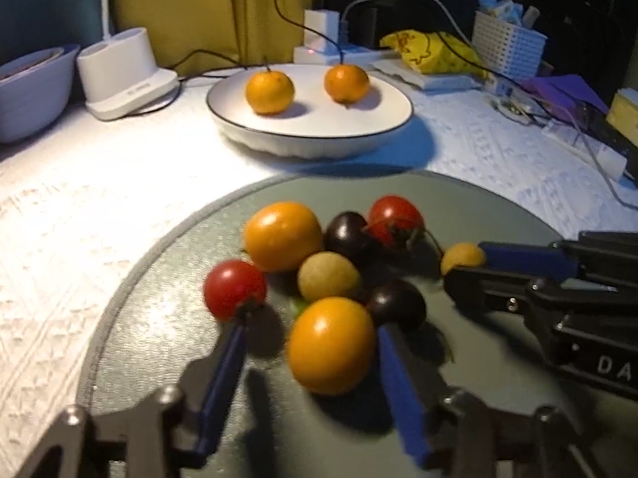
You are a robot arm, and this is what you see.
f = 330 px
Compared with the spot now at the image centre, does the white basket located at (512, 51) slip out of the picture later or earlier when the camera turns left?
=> Earlier.
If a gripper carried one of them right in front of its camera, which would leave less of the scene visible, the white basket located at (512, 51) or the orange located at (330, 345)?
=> The white basket.
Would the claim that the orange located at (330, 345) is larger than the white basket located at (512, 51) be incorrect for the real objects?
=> Yes.
